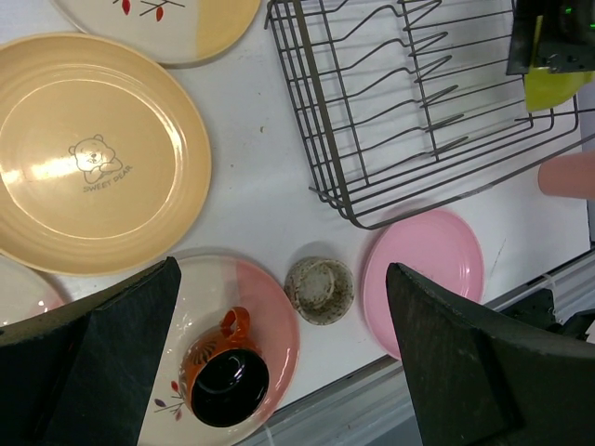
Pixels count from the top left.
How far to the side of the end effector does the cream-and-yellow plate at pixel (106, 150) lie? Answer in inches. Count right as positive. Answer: -6.6
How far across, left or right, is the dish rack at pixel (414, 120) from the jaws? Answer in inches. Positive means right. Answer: +6.0
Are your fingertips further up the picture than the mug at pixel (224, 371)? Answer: yes
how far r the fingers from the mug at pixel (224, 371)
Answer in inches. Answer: 9.6
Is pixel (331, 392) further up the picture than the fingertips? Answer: no
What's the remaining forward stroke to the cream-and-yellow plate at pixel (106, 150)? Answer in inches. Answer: 6.9
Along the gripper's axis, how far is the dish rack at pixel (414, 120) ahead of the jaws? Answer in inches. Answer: 12.5
